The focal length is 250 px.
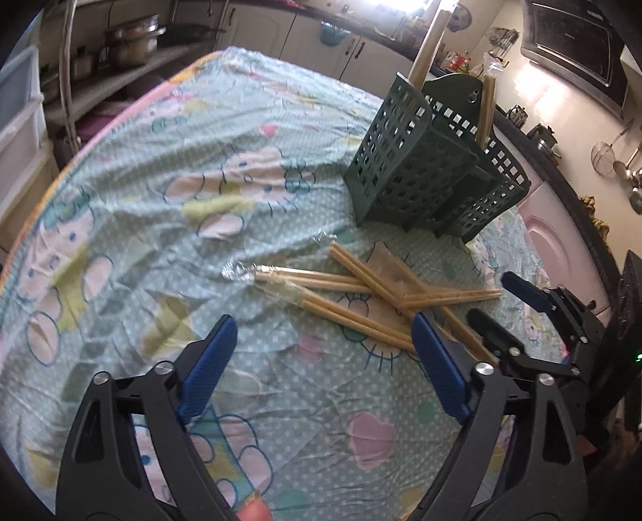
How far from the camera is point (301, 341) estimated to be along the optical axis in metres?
0.14

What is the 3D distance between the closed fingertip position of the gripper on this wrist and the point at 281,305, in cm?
3.0

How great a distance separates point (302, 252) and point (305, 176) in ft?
0.28

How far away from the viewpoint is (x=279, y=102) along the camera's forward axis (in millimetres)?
298

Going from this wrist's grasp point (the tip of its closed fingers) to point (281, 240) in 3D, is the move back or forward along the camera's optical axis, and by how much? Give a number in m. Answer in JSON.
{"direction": "forward", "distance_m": 0.045}

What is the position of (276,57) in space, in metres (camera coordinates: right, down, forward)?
(-0.270, -1.220, 1.151)

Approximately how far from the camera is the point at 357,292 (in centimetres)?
17.6

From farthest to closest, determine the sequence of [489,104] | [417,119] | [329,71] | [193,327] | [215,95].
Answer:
[329,71] > [215,95] > [489,104] > [417,119] > [193,327]

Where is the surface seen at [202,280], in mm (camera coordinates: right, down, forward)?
(-71, 15, 137)

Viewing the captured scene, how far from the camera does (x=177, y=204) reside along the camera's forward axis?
0.16 meters

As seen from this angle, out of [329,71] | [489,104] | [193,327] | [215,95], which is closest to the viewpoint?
[193,327]

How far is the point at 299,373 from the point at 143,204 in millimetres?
158

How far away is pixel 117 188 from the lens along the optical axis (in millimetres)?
141

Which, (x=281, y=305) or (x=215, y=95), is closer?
(x=281, y=305)

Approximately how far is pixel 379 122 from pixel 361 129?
0.16 meters

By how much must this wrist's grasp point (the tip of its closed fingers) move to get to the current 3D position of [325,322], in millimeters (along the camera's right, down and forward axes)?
(4, 8, 23)

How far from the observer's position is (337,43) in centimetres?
105.7

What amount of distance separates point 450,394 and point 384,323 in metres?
0.10

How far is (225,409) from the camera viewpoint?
0.10 meters

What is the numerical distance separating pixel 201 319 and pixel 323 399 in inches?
3.28

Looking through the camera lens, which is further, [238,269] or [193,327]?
[238,269]

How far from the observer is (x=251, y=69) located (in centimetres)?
34.5

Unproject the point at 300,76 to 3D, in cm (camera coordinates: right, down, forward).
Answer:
(-4.0, -35.2, 39.5)

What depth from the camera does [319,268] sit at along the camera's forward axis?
174mm

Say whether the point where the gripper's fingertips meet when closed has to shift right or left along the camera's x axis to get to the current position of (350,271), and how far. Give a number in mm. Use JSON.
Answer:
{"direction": "right", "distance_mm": 22}

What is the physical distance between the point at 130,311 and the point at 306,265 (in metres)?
0.12

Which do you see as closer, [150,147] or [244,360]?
[244,360]
